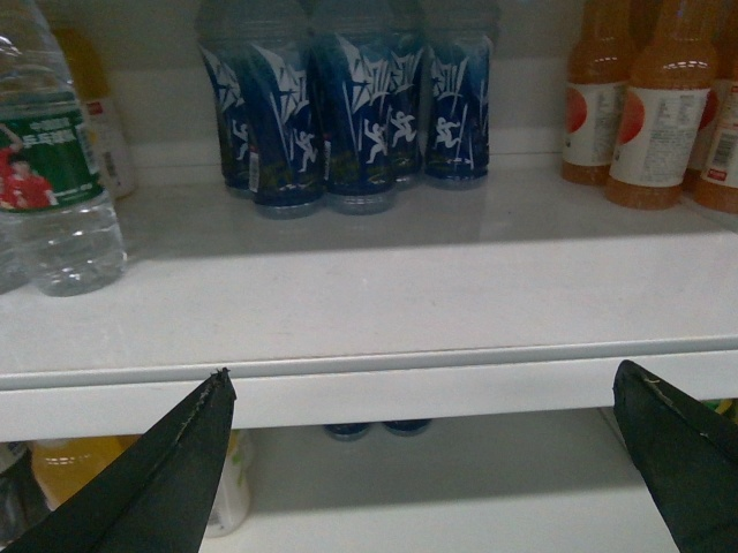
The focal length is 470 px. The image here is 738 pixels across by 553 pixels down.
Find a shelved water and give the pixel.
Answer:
(58,173)

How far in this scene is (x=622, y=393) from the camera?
0.319ft

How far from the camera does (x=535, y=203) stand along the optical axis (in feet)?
1.498

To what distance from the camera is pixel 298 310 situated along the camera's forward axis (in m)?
0.300

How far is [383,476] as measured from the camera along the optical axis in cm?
54.0

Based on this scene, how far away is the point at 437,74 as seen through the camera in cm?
44.4

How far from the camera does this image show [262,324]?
0.288 m

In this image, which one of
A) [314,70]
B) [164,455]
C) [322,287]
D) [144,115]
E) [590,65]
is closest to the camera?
[164,455]

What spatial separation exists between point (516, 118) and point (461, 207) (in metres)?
0.154

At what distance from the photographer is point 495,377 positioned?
26.1cm

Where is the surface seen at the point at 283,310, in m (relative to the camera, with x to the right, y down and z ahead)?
(-0.063, 0.014, 0.301)

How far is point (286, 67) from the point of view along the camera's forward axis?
1.214ft

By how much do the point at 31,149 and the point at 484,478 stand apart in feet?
1.713

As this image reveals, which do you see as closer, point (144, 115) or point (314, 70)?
point (314, 70)

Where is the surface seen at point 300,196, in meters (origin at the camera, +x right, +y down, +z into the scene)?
(-0.073, -0.085, 0.423)

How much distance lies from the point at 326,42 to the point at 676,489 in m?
0.379

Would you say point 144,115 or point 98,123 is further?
point 144,115

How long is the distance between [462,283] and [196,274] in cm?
19.8
